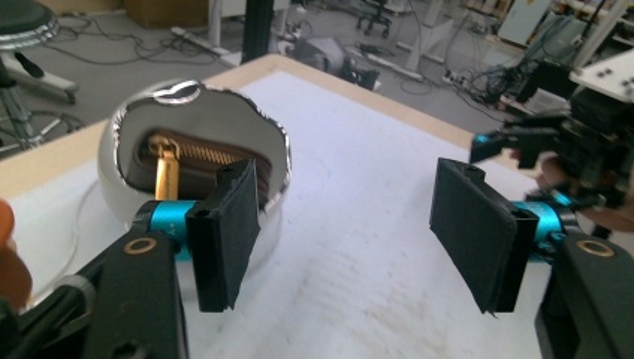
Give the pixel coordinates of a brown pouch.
(196, 162)

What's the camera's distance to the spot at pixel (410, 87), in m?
about 2.438 metres

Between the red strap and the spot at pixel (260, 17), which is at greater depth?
no red strap in view

